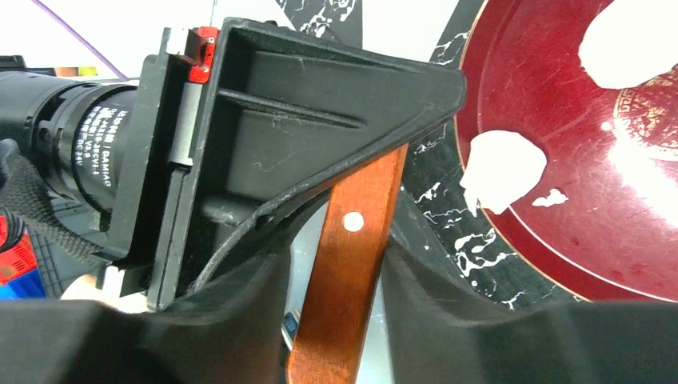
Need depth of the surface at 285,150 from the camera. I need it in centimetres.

12.0 cm.

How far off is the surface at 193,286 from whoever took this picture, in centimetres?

11.3 cm.

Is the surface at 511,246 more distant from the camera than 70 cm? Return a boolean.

False

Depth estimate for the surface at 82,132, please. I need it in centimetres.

13.0 cm.

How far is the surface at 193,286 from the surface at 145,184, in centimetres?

3.7 cm.

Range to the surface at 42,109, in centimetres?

13.9 cm.

